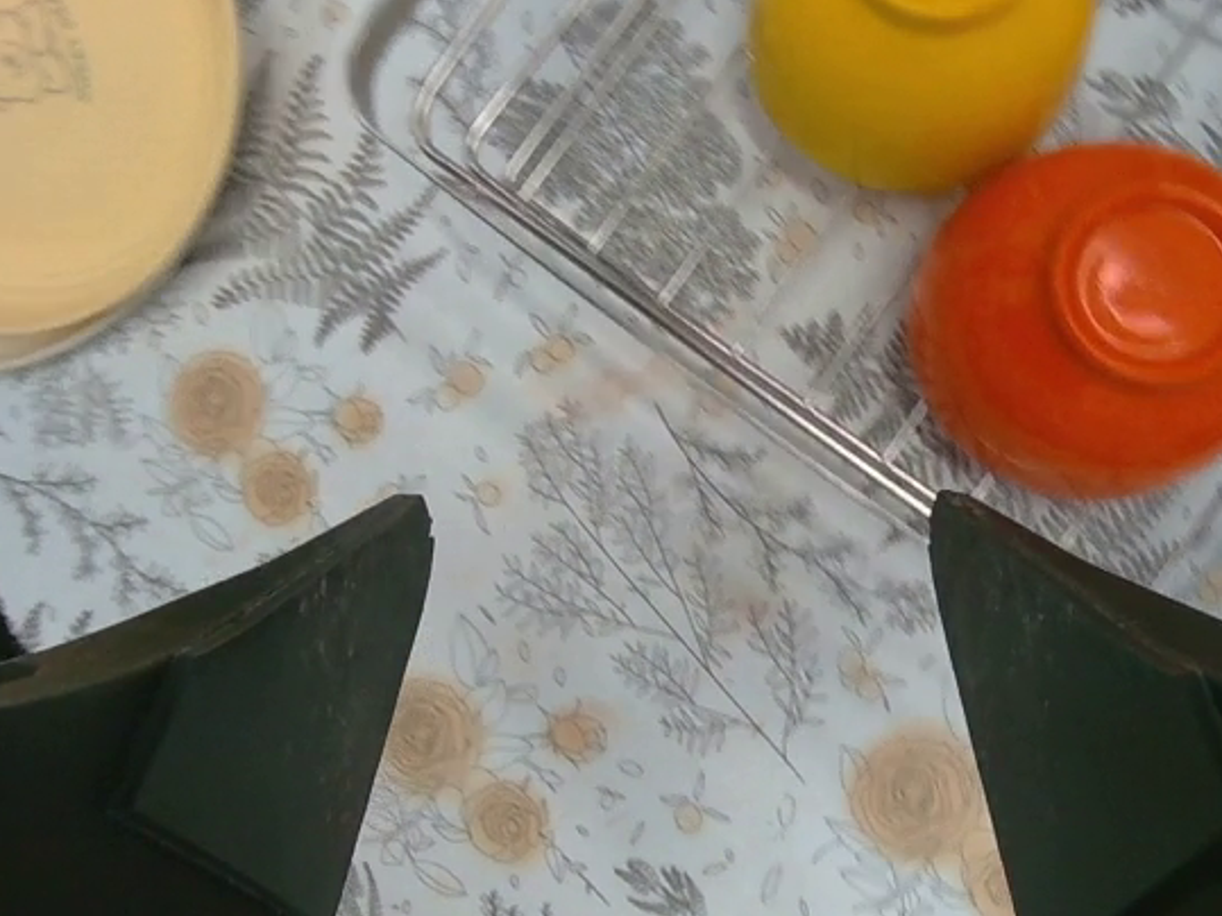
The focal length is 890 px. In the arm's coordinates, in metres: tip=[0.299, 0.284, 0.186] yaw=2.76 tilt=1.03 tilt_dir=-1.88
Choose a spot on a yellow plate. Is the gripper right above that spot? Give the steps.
Yellow plate: pixel (100, 21)
Going straight down, the gripper lands at: (739, 526)
Gap right in the image ≈ -0.248 m
Gap up in the image ≈ 0.194 m
Image right, in the arm's axes = (cos(yaw), sin(yaw)) = (cos(2.76), sin(2.76)) = (-0.928, 0.372)
Image up, in the arm's axes = (-sin(yaw), cos(yaw)) = (-0.372, -0.928)
Move = gap right × image right + gap up × image up = -0.248 × (-0.928, 0.372) + 0.194 × (-0.372, -0.928) = (0.158, -0.272) m
New position = tip + move = (0.299, 0.284) + (0.158, -0.272) = (0.457, 0.012) m
Length of the move = √(0.158² + (-0.272)²) = 0.315 m
Lined up (within 0.02 m)? 0.315 ≥ 0.02, so no
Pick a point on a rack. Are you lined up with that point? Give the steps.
Rack: pixel (554, 62)
Going straight down, the gripper lands at: (739, 526)
Gap right in the image ≈ -0.068 m
Gap up in the image ≈ 0.173 m
Image right, in the arm's axes = (cos(yaw), sin(yaw)) = (cos(2.76), sin(2.76)) = (-0.928, 0.372)
Image up, in the arm's axes = (-sin(yaw), cos(yaw)) = (-0.372, -0.928)
Move = gap right × image right + gap up × image up = -0.068 × (-0.928, 0.372) + 0.173 × (-0.372, -0.928) = (-0.001, -0.186) m
New position = tip + move = (0.299, 0.284) + (-0.001, -0.186) = (0.298, 0.098) m
Length of the move = √((-0.001)² + (-0.186)²) = 0.186 m
Lined up (within 0.02 m)? 0.186 ≥ 0.02, so no
